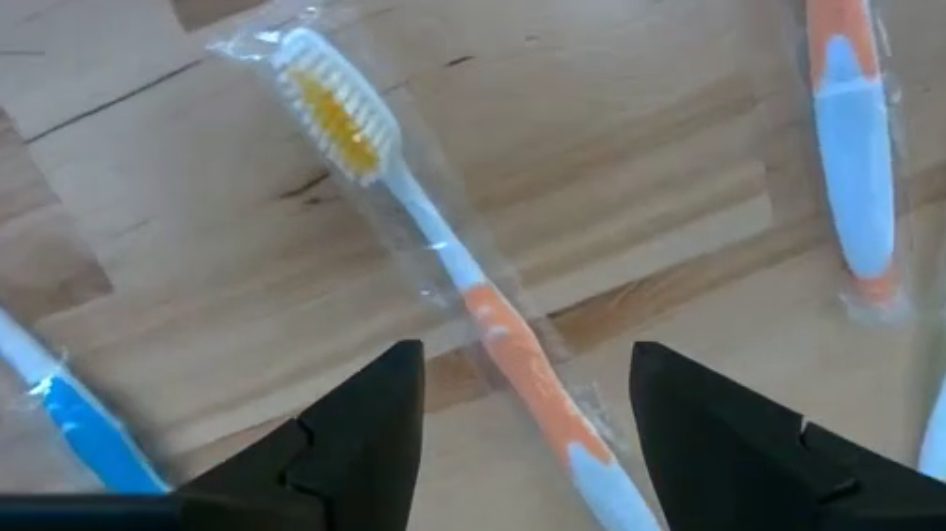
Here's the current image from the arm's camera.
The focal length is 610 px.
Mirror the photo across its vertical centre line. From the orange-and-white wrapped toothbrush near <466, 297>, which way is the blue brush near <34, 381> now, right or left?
right

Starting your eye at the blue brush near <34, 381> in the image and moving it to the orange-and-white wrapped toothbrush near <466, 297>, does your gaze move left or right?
right

